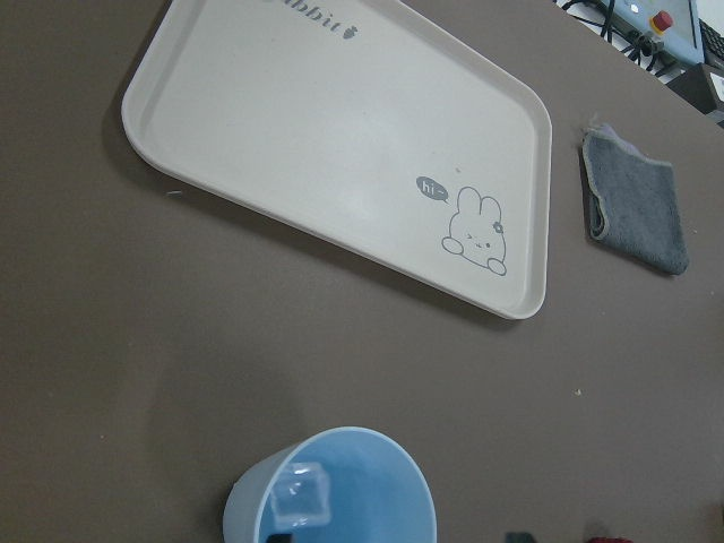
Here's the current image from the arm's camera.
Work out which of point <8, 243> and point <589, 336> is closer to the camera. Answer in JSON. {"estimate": "point <8, 243>"}
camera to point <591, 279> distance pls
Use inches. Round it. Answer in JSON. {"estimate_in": 17}
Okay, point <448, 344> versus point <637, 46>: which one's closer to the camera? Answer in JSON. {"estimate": "point <448, 344>"}
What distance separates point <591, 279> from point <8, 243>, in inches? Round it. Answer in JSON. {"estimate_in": 16}
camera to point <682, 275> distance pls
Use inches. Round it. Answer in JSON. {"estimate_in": 20}
